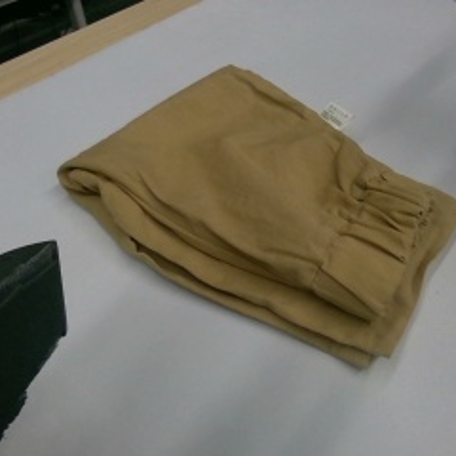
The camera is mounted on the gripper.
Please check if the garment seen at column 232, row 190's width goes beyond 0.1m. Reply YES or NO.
YES.
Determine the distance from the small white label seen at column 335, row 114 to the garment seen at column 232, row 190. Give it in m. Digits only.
0.112
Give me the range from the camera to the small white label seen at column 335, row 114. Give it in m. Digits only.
0.308
